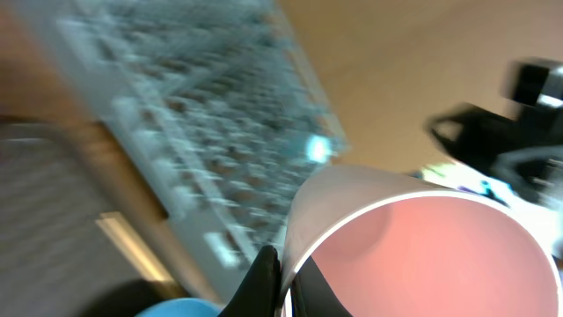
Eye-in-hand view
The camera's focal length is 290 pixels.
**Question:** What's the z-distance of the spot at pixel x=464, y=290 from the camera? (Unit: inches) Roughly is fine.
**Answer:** 4 inches

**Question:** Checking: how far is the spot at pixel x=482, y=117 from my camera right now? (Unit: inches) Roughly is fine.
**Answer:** 13 inches

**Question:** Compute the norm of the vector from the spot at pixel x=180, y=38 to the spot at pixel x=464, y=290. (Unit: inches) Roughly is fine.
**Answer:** 21 inches

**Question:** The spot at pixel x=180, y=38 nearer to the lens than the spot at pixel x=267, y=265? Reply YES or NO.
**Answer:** NO

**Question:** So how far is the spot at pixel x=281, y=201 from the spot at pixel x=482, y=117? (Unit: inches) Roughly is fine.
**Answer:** 15 inches

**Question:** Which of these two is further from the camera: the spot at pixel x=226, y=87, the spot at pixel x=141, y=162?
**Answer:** the spot at pixel x=226, y=87

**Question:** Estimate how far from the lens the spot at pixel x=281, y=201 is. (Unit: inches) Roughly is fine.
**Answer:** 23 inches

